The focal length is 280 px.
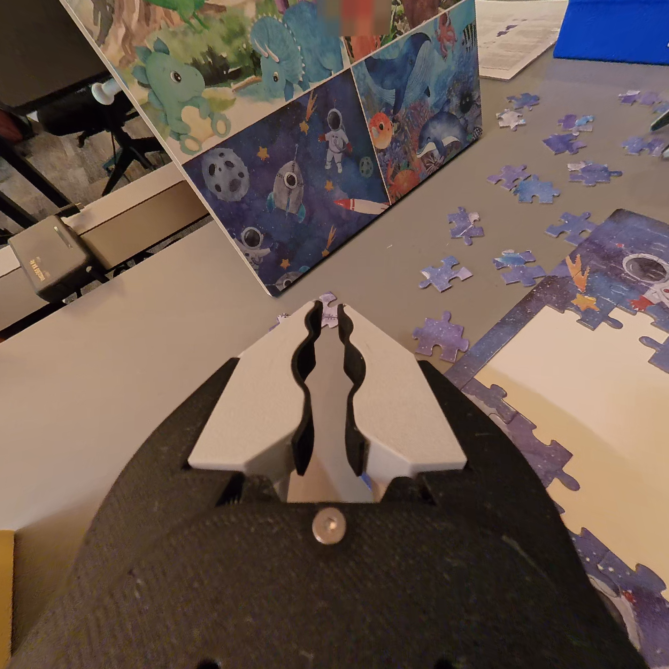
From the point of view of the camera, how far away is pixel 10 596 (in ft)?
0.53

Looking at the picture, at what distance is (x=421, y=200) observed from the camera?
0.922 feet

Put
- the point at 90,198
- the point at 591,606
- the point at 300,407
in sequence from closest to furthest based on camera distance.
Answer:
the point at 591,606
the point at 300,407
the point at 90,198

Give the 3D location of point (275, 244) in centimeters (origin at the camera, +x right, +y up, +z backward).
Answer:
(-4.8, 7.3, -22.7)

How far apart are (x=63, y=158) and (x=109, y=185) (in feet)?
3.77

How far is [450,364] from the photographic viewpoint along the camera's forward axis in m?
0.19

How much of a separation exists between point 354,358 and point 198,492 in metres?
0.06

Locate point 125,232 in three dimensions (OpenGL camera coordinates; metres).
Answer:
(-0.249, 0.122, -0.335)

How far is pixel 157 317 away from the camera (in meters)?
0.26

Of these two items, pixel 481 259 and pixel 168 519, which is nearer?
pixel 168 519

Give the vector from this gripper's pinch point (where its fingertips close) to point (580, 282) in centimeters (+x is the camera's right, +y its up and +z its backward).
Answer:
(18.1, 2.4, -5.4)

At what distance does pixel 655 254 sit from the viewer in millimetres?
208

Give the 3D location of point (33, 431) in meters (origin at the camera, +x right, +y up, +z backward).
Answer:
(-0.232, -0.075, -0.216)

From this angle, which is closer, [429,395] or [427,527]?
[427,527]

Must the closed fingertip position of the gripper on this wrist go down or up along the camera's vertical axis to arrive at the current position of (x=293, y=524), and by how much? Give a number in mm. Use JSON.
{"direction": "down", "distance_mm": 48}

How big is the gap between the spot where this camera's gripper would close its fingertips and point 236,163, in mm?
129

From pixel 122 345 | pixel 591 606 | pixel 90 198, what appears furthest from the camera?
pixel 90 198

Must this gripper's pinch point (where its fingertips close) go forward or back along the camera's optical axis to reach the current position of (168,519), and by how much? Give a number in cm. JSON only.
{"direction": "back", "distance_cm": 9.8}

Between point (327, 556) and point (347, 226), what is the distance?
0.25 meters

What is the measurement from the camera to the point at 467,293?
21.9 centimetres

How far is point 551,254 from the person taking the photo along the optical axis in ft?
0.74

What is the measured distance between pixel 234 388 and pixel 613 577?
0.623ft

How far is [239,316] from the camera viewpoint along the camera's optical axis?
0.799 ft

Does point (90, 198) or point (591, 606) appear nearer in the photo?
point (591, 606)

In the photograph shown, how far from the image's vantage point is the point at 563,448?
157mm

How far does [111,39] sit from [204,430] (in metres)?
0.21

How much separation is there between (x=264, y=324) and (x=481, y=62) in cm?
49.7
